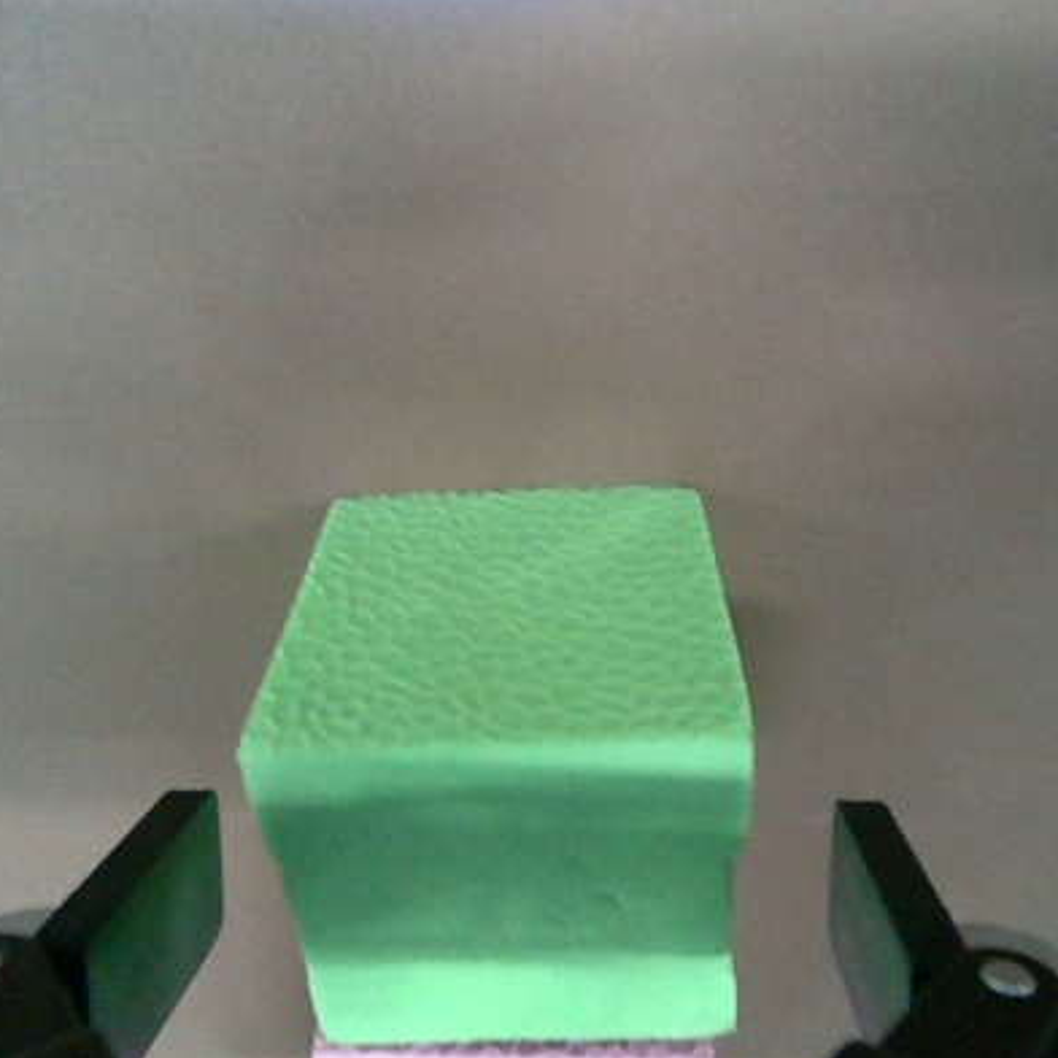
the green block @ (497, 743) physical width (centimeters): 5.5
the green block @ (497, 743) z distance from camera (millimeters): 113
